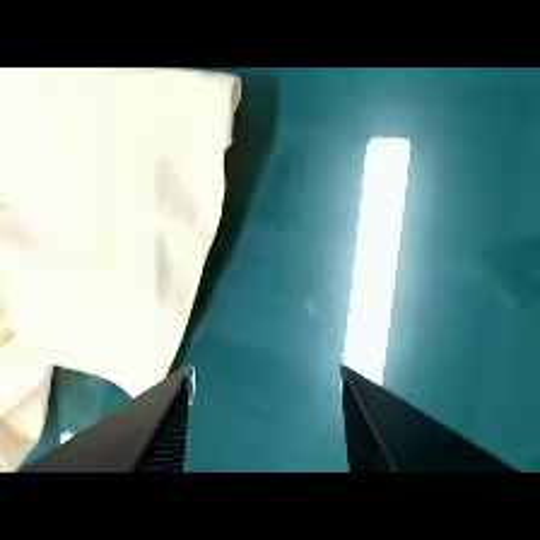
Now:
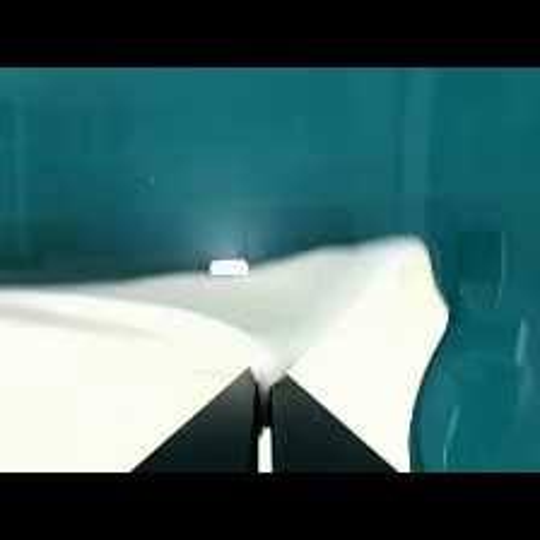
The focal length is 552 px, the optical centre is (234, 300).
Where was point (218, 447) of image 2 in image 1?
on the gripper
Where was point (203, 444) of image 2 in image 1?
on the gripper
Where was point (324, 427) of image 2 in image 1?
on the gripper
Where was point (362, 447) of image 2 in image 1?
on the gripper
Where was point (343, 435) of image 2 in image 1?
on the gripper
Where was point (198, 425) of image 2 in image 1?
on the gripper
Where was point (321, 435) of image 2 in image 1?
on the gripper
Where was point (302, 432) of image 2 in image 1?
on the gripper
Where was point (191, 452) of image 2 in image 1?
on the gripper
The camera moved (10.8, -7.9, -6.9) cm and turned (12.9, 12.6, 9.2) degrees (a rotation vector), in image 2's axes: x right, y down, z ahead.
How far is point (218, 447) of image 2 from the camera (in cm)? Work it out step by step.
Same point in image 1: it moves with the camera, so can't triangulate
Estimated depth ≈ 11.3 cm
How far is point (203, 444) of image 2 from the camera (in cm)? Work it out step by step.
Same point in image 1: it moves with the camera, so can't triangulate
Estimated depth ≈ 11.4 cm
